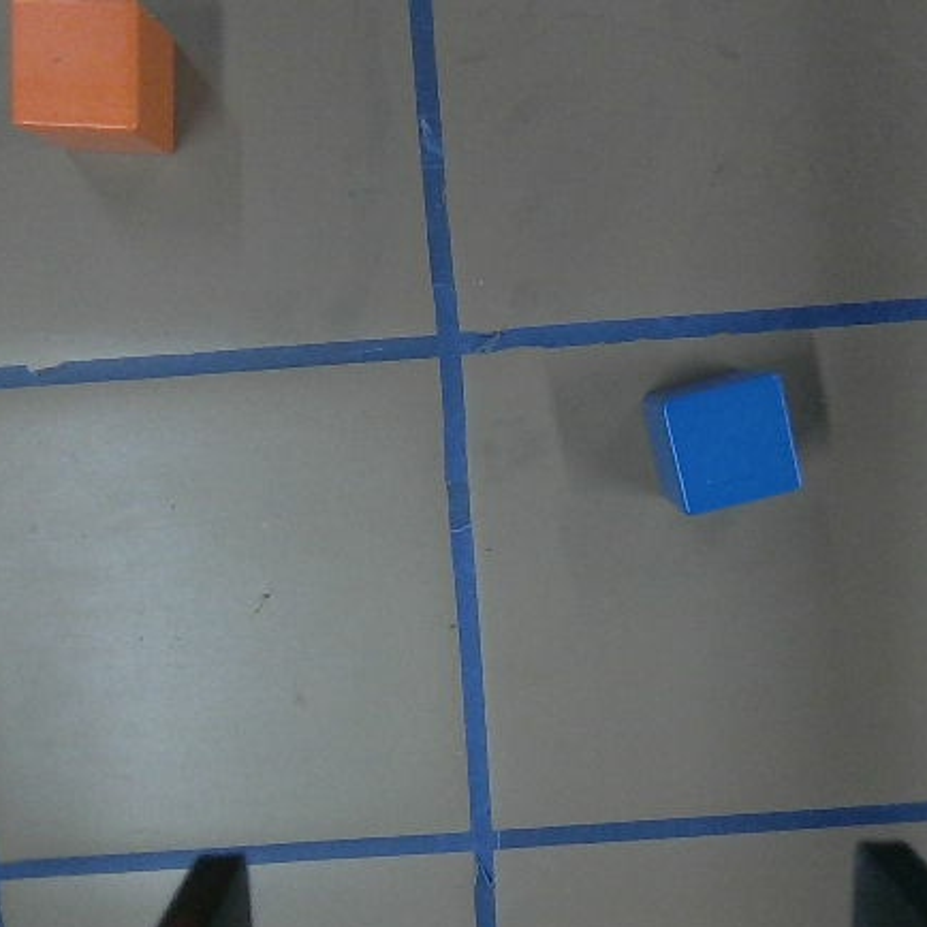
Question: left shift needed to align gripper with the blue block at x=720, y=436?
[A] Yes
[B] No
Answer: [B]

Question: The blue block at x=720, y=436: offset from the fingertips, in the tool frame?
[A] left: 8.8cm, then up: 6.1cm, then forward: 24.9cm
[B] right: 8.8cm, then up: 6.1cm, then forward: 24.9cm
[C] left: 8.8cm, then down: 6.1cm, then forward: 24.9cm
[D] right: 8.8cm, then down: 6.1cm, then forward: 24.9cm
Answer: [B]

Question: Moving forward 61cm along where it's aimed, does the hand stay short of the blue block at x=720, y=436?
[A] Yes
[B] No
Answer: [B]

